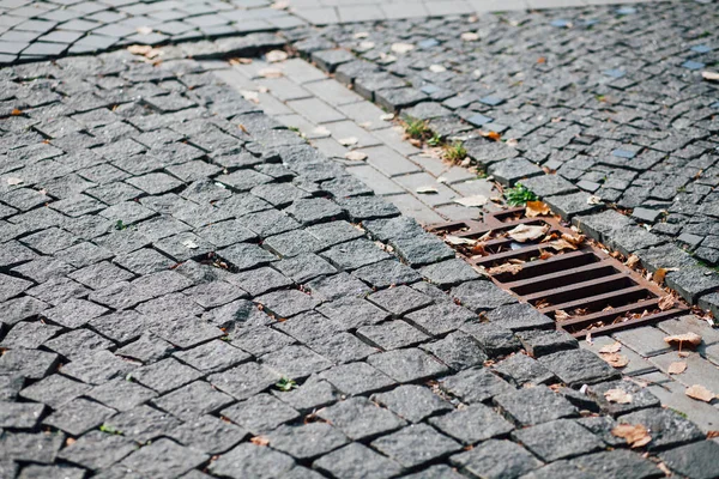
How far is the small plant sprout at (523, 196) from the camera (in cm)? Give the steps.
Endpoints: (506, 203), (533, 192)
Physical size ≈ 17.9 cm
Size in pixels = √((533 - 506)² + (203 - 192)²) = 29 px
Focal length ≈ 930 px
Distance = focal length · physical size / size in pixels = 930 · 17.9 / 29 = 574.0 cm
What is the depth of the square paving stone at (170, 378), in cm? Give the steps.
Endpoints: (130, 373), (201, 375)
Physical size ≈ 30.7 cm
Size in pixels = √((201 - 130)² + (375 - 373)²) = 71 px
Distance = focal length · physical size / size in pixels = 930 · 30.7 / 71 = 402.1 cm
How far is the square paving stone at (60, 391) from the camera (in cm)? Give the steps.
Endpoints: (20, 395), (91, 386)
Physical size ≈ 29.8 cm
Size in pixels = √((91 - 20)² + (395 - 386)²) = 72 px
Distance = focal length · physical size / size in pixels = 930 · 29.8 / 72 = 384.9 cm
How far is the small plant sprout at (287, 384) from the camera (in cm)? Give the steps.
Endpoints: (275, 382), (296, 386)
Physical size ≈ 9.2 cm
Size in pixels = √((296 - 275)² + (386 - 382)²) = 21 px
Distance = focal length · physical size / size in pixels = 930 · 9.2 / 21 = 407.4 cm
